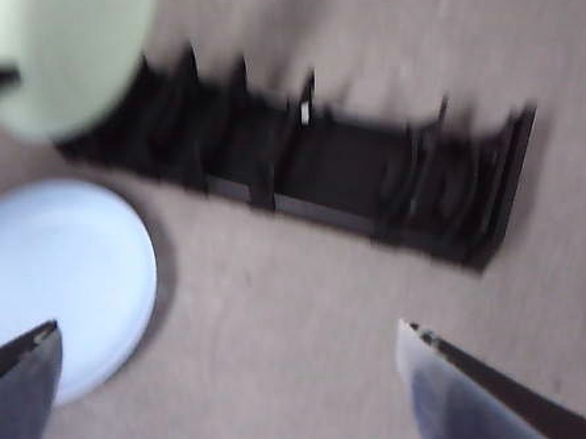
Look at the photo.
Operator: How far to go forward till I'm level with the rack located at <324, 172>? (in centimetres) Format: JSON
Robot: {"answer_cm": 39.7}
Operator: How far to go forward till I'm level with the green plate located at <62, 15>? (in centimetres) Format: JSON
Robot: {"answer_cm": 31.3}
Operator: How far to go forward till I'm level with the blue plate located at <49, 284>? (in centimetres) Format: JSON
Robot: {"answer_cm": 36.5}
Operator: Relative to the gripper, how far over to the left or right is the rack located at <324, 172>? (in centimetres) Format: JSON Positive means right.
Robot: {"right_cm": 7.5}
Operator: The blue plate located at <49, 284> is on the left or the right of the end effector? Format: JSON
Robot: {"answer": "left"}
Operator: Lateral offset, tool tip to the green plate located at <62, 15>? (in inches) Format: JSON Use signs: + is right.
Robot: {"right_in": -4.8}
